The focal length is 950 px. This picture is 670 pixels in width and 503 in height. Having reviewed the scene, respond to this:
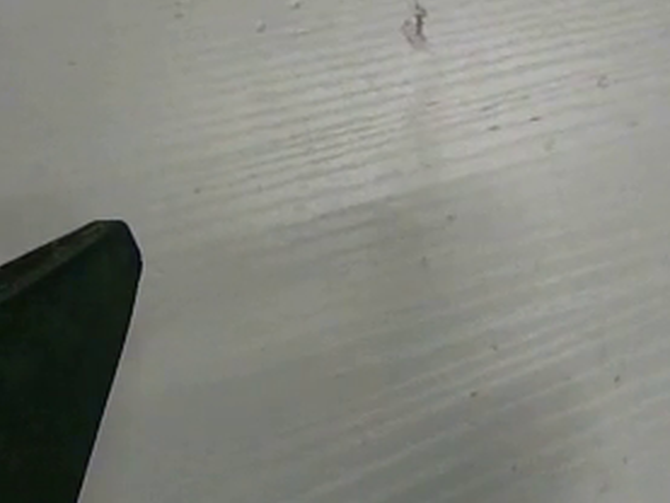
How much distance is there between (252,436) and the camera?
0.191m

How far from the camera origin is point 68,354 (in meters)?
0.133

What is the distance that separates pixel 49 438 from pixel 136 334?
6.4cm

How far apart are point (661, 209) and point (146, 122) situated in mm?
115

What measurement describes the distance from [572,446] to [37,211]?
0.388ft

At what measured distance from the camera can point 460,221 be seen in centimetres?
20.3

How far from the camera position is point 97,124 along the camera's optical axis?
0.646 ft

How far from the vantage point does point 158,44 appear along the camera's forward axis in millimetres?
201

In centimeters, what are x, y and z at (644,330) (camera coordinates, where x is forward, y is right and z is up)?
(20.4, 6.8, -1.7)

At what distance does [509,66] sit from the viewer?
21.0cm

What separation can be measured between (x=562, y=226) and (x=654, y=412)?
0.146 feet

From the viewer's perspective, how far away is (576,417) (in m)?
0.199

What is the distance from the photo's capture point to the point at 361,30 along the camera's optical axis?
0.207 m

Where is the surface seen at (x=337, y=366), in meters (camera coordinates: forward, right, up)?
(0.195, 0.001, -0.023)

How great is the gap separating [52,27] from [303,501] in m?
0.109

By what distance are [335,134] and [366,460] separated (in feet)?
0.221

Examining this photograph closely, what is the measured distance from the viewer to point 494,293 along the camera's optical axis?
20.1cm

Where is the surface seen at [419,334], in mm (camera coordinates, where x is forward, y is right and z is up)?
(198, 18, -17)
